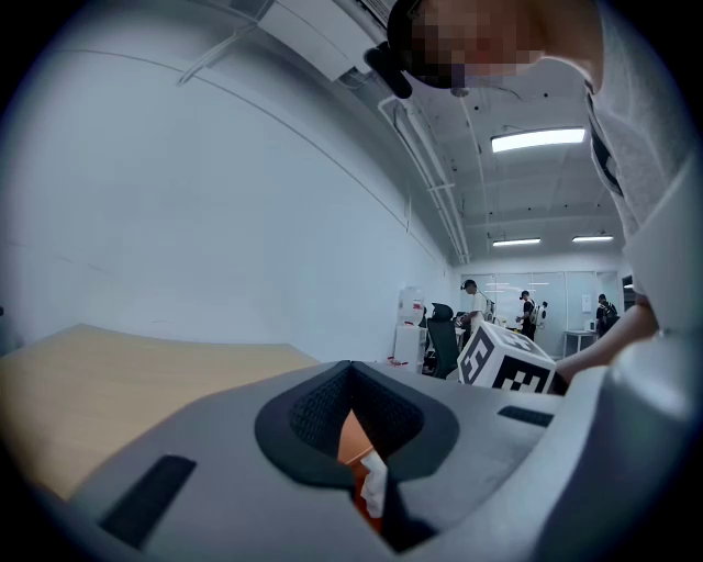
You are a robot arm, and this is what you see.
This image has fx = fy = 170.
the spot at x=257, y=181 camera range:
796 millimeters.
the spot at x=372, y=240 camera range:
1643 millimeters.
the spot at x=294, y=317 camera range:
981 millimeters.
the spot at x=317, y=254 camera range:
1130 millimeters.
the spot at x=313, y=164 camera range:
1088 millimeters.
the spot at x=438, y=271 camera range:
3795 millimeters.
